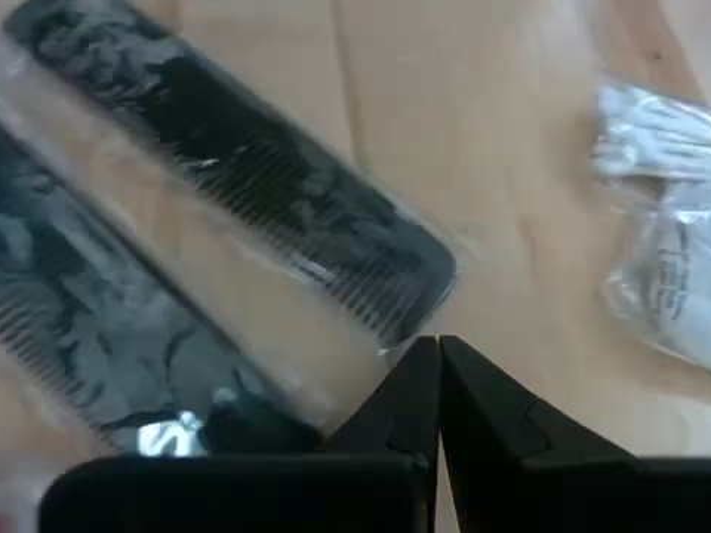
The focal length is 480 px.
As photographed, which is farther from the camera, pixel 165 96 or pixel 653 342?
pixel 165 96

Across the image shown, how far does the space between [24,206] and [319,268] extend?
66mm

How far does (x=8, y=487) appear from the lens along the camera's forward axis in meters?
0.093

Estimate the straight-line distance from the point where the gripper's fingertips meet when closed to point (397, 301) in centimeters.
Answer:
1.8

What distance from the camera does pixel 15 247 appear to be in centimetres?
10.9

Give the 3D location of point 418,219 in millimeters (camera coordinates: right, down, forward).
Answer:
(17, -12, 128)

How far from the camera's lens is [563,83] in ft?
0.514

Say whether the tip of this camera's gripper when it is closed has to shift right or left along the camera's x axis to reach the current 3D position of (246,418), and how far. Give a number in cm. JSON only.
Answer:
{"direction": "left", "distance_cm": 4.3}

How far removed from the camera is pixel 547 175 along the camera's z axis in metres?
0.140

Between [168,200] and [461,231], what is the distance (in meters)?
0.074

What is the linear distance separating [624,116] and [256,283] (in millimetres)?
117

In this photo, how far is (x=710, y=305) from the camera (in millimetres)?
107

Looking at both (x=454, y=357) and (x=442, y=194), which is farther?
(x=442, y=194)

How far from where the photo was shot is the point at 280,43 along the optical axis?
0.143m

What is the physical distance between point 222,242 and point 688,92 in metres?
0.172

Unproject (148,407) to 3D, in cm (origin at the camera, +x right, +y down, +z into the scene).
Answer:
(-4.2, 2.9, 10.1)

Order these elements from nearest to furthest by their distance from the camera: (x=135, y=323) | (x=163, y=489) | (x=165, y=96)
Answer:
(x=163, y=489)
(x=135, y=323)
(x=165, y=96)

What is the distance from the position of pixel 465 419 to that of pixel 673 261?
7.4 centimetres

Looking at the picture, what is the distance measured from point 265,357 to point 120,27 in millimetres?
99

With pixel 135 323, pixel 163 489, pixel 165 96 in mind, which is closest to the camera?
pixel 163 489

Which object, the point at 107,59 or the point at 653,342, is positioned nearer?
the point at 653,342

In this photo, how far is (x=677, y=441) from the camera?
0.114m

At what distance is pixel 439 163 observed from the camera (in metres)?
0.136

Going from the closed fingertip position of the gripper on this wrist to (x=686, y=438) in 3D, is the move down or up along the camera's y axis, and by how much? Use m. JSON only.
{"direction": "down", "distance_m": 0.025}

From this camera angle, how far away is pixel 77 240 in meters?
0.112

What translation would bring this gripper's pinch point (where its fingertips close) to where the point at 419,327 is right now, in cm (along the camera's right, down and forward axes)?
(-0.5, -0.5, 0.8)

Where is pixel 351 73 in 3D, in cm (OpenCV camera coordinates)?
(-0.1, -5.7, 14.3)
